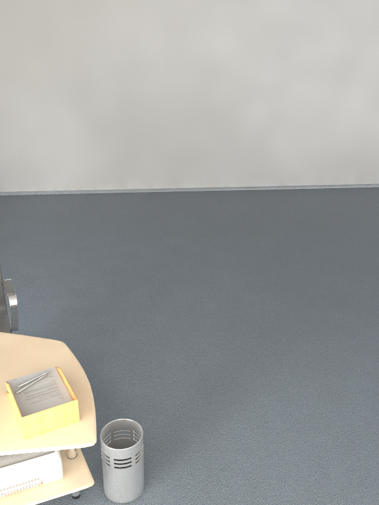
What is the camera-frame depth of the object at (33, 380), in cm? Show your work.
Edges: (18, 386), (49, 371)
True span across the view ≈ 14.9 cm
Span in the image = √((49 − 18)² + (386 − 371)²) = 34 px
Focal length ≈ 580 px
Depth = focal length × true span / span in the image = 580 × 14.9 / 34 = 254.2 cm
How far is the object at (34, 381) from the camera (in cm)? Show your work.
Edges: (16, 392), (49, 371)
True span across the view ≈ 16.5 cm
Span in the image = √((49 − 16)² + (392 − 371)²) = 39 px
Depth = focal length × true span / span in the image = 580 × 16.5 / 39 = 245.4 cm
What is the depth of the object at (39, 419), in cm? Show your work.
Edges: (14, 415), (79, 415)
True span across the view ≈ 27.5 cm
Span in the image = 79 − 14 = 65 px
Depth = focal length × true span / span in the image = 580 × 27.5 / 65 = 245.4 cm
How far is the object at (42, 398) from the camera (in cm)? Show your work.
Edges: (13, 411), (73, 391)
True span across the view ≈ 26.3 cm
Span in the image = √((73 − 13)² + (411 − 391)²) = 63 px
Depth = focal length × true span / span in the image = 580 × 26.3 / 63 = 242.1 cm
